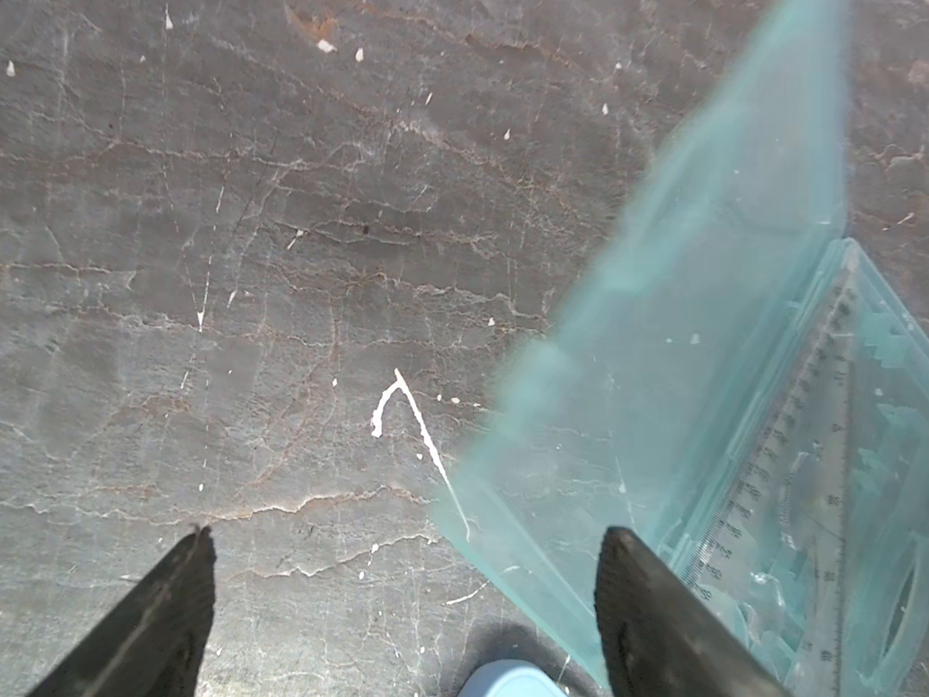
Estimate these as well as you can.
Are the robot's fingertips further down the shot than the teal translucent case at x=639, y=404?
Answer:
Yes.
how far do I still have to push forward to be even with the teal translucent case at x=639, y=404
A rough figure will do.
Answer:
Roughly 5in.
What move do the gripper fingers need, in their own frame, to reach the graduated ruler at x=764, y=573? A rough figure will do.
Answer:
Right: 7in, down: 6in, forward: 4in.
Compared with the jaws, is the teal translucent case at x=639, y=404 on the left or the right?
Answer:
Right.
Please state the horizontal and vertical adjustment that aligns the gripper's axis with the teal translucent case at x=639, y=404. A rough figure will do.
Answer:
Right: 4in, down: 3in.
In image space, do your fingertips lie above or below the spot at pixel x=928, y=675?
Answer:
Above.
